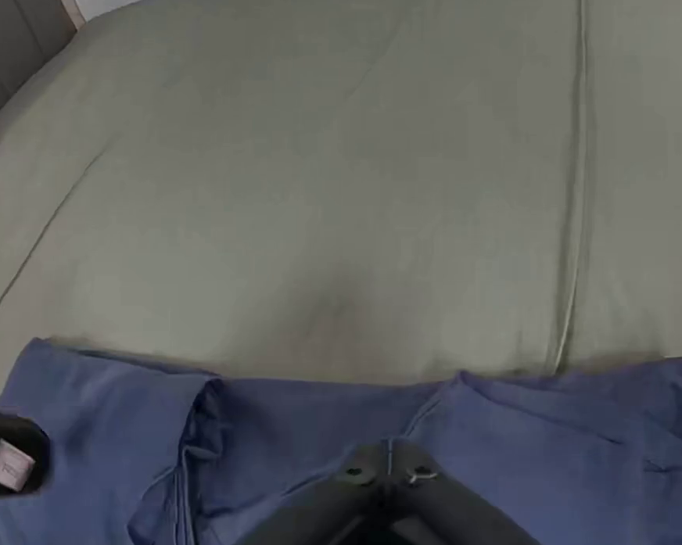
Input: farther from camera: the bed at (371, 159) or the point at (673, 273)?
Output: the bed at (371, 159)
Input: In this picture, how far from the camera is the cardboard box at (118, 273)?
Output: cardboard box not visible
